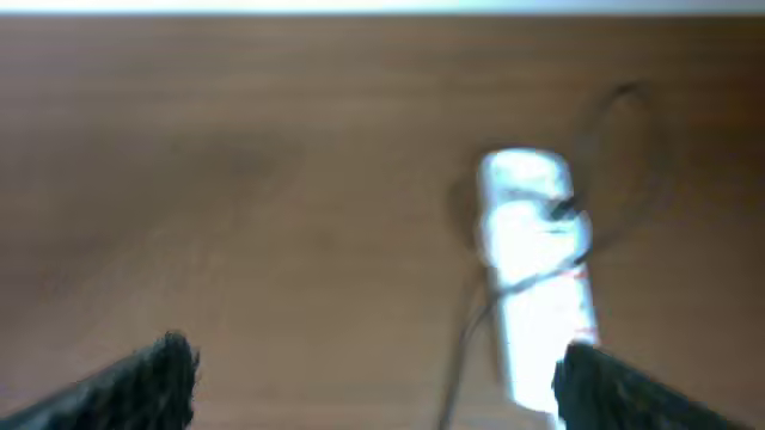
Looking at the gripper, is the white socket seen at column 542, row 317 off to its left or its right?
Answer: right
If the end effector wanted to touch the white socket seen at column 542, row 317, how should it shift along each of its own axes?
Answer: right by 12.4 cm; down by 12.3 cm; forward by 16.5 cm
